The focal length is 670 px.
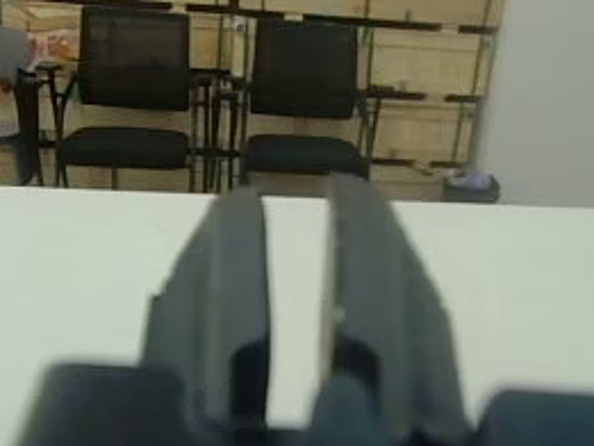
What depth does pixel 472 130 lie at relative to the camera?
8.888 ft

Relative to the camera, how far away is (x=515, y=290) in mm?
485

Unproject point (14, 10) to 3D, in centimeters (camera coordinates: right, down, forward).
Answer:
(-102.8, -77.4, 247.2)

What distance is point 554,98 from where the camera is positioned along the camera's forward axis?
270.6cm

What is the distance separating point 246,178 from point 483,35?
3.516 ft

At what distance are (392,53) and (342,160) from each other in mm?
539

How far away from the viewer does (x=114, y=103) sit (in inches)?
91.56

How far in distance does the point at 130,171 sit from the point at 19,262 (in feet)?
6.31

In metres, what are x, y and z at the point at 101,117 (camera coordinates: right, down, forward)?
(-0.704, -0.379, 2.423)

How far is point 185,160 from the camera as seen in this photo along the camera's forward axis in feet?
7.39

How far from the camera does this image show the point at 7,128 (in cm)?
210.6

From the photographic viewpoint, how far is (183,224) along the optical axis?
57.8 centimetres

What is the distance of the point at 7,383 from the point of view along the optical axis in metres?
0.32

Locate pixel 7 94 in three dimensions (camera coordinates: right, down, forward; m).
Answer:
(-0.984, -0.436, 2.296)

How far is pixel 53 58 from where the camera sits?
7.629 ft

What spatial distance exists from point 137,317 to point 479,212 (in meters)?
0.40
